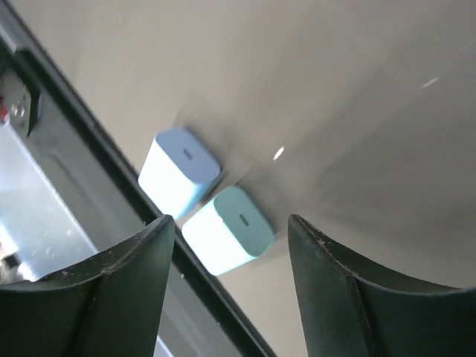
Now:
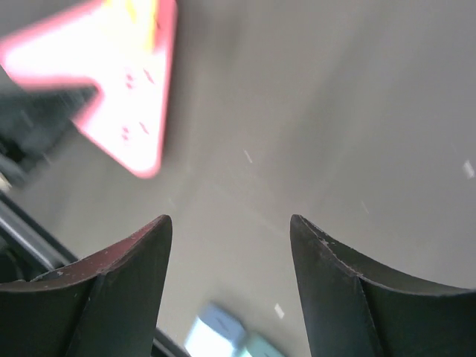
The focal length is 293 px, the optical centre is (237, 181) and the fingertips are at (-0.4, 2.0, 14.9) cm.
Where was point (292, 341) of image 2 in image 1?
[286, 205]
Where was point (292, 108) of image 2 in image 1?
out of view
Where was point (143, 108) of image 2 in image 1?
out of view
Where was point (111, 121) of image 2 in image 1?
out of view
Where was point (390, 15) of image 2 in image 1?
out of view
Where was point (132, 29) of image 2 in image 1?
out of view
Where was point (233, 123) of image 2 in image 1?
out of view
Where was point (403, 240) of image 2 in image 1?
out of view
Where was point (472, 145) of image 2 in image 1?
out of view
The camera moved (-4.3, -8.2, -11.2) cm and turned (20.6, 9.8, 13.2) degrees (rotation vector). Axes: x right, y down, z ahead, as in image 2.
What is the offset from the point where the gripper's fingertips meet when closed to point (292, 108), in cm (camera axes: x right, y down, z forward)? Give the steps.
In image 1: out of view, so can't triangulate
Estimated depth: about 22.6 cm
Right of the camera = (x - centre x) * depth / focal length = (292 - 237) * 22.6 / 293 = 4.2 cm
Down from the camera = (y - centre y) * depth / focal length = (108 - 181) * 22.6 / 293 = -5.6 cm
From the fingertips = (right, down, depth) - fingertips = (4.2, -5.6, 22.6) - (-0.4, 2.0, 14.9) = (4.6, -7.6, 7.7) cm
Would closing now pinch that exact spot? no
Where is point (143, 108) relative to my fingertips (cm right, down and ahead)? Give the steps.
In image 1: out of view, so can't triangulate
Estimated depth: about 23.6 cm
Right of the camera = (x - centre x) * depth / focal length = (143 - 237) * 23.6 / 293 = -7.6 cm
Down from the camera = (y - centre y) * depth / focal length = (108 - 181) * 23.6 / 293 = -5.9 cm
From the fingertips = (right, down, depth) - fingertips = (-7.6, -5.9, 23.6) - (-0.4, 2.0, 14.9) = (-7.2, -7.9, 8.7) cm
Would closing now pinch that exact spot? no
